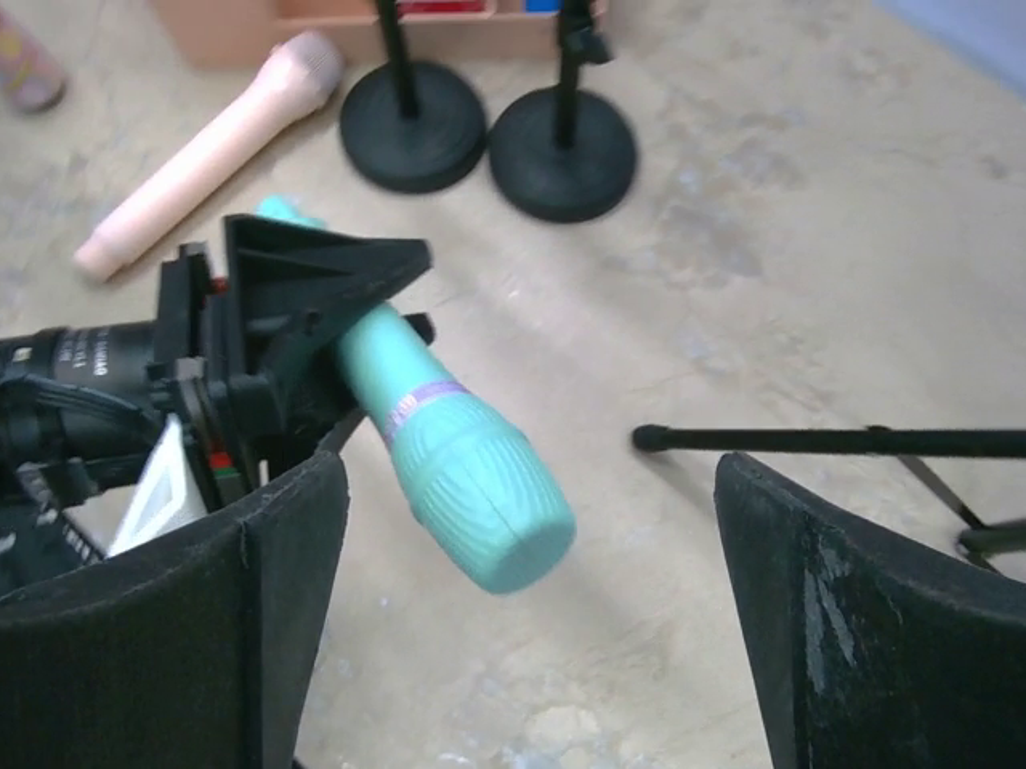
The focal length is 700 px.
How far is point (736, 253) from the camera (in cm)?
50.2
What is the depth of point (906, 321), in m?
0.489
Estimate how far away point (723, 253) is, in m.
0.502
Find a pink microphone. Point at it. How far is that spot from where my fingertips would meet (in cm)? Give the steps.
Where the fingertips would meet: pixel (531, 467), depth ~ 15.0 cm
Pink microphone: pixel (297, 79), depth ~ 49.2 cm
Forward = object depth - fingertip depth = 49.2 - 15.0 = 34.2 cm
Right of the fingertips ~ -17.0 cm
Down from the fingertips ~ -24.1 cm
Straight-line distance = sqrt(forward**2 + right**2 + down**2) = sqrt(34.2**2 + (-17.0)**2 + (-24.1)**2) = 45.2 cm
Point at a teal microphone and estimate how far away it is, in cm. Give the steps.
Pixel: (481, 489)
Opposite edges: (402, 490), (494, 410)
Size in the image = sqrt((494 - 402)**2 + (490 - 410)**2) = 122 px
Physical size ~ 4.0 cm
Distance = focal length * physical size / size in the image = 700 * 4.0 / 122 = 23.0 cm
